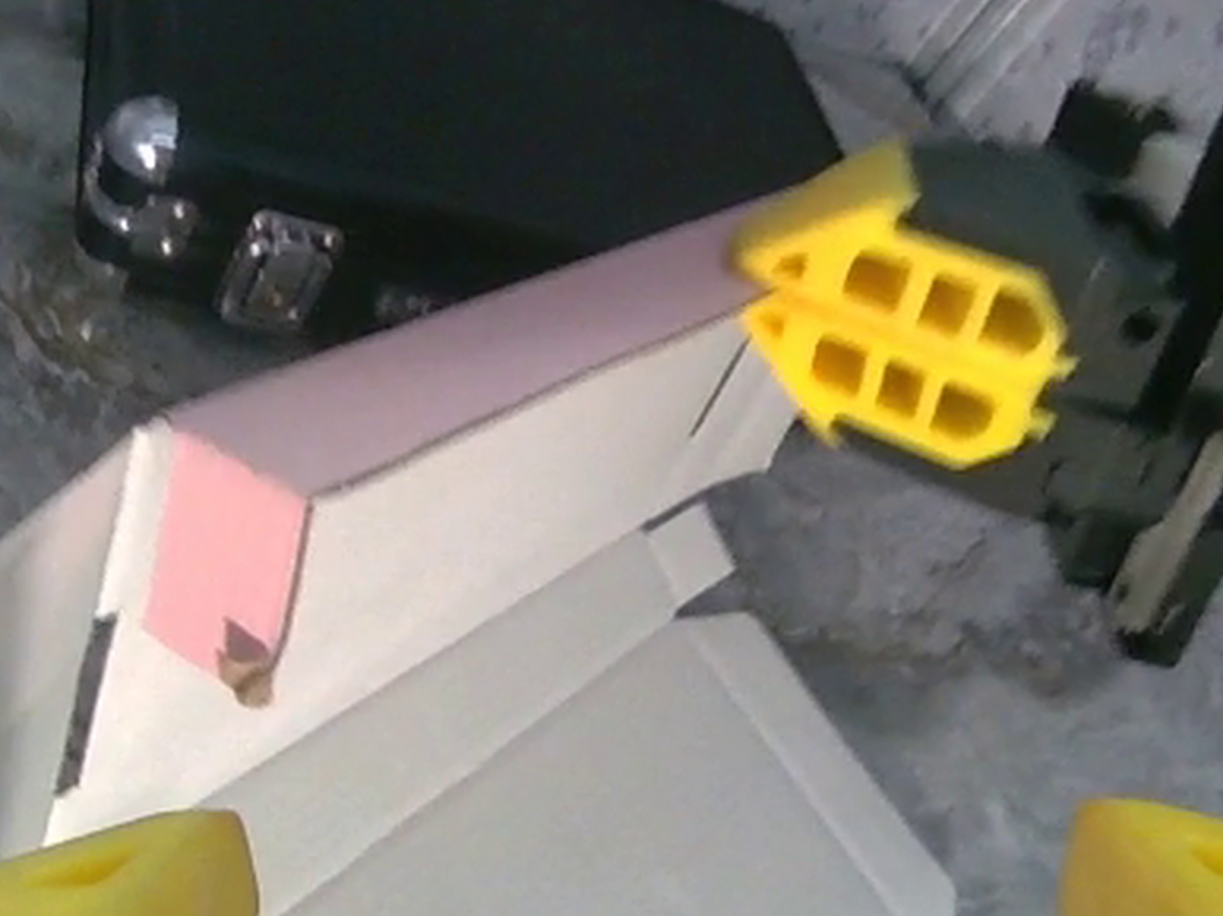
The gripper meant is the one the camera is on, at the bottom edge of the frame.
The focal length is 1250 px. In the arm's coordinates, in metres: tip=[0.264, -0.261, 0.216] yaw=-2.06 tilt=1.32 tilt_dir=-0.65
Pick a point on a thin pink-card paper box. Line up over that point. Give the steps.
Thin pink-card paper box: pixel (560, 756)
Where the gripper would land: below the image
Error right in the image ≈ 0.086 m
Error up in the image ≈ 0.135 m
Image right, in the arm's axes = (cos(yaw), sin(yaw)) = (cos(-2.06), sin(-2.06)) = (-0.470, -0.883)
Image up, in the arm's axes = (-sin(yaw), cos(yaw)) = (0.883, -0.470)
Move = error right × image right + error up × image up = 0.086 × (-0.470, -0.883) + 0.135 × (0.883, -0.470) = (0.079, -0.139) m
Target = tip + move = (0.264, -0.261) + (0.079, -0.139) = (0.343, -0.400) m
Distance to move = √(0.079² + (-0.139)²) = 0.160 m
Lined up before moving (within 0.02 m)? 0.160 ≥ 0.02, so no
